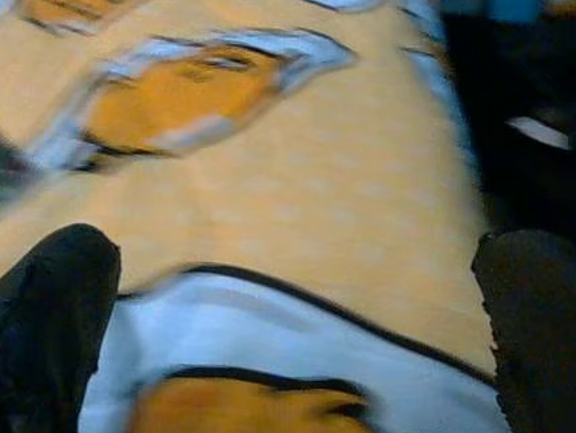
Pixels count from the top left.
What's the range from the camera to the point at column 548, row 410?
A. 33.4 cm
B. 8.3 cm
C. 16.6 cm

B

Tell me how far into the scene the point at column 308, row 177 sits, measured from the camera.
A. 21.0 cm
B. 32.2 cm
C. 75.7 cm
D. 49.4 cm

B

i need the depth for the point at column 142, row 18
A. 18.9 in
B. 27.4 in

A

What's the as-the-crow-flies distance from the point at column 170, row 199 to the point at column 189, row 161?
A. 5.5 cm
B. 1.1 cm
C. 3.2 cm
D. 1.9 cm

C

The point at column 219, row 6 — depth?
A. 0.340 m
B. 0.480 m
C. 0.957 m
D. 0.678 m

B

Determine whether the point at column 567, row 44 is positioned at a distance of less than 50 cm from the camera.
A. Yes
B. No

B

